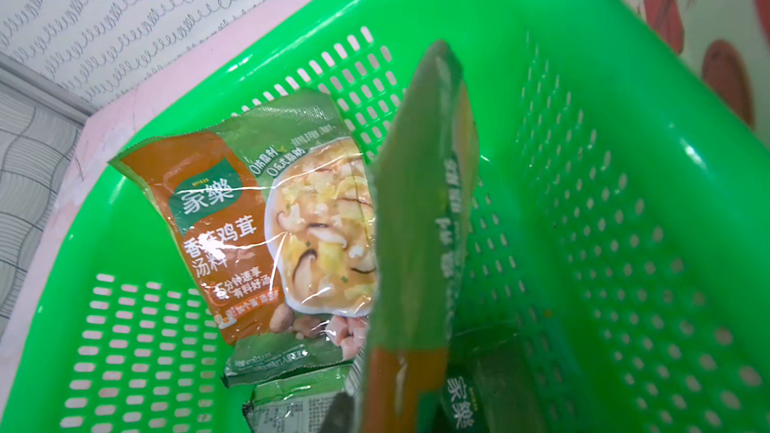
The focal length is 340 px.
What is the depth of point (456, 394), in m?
0.146
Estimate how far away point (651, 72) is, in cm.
7.6
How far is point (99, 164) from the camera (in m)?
0.458
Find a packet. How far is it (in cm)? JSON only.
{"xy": [257, 187], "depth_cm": 19.1}
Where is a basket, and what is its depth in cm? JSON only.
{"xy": [677, 278], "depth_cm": 8.0}
